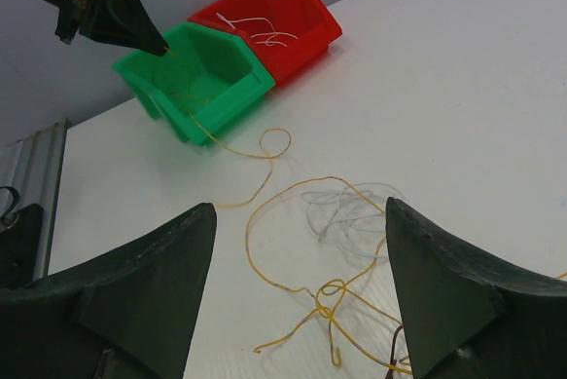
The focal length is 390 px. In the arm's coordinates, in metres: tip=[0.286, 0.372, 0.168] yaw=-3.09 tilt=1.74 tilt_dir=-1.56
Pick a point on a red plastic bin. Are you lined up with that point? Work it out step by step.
Red plastic bin: at (297, 13)
Where the gripper would land if lowered vertically: (361, 361)
Offset right in the image ≈ -0.034 m
Offset up in the image ≈ 0.428 m
Image right, in the arm's axes = (cos(yaw), sin(yaw)) = (cos(-3.09), sin(-3.09)) = (-0.999, -0.052)
Image up, in the arm's axes = (-sin(yaw), cos(yaw)) = (0.052, -0.999)
Move = offset right × image right + offset up × image up = -0.034 × (-0.999, -0.052) + 0.428 × (0.052, -0.999) = (0.056, -0.426) m
New position = tip + move = (0.286, 0.372) + (0.056, -0.426) = (0.342, -0.054) m
Distance to move = √(0.056² + (-0.426)²) = 0.430 m
Lined up (within 0.02 m)? 0.430 ≥ 0.02, so no
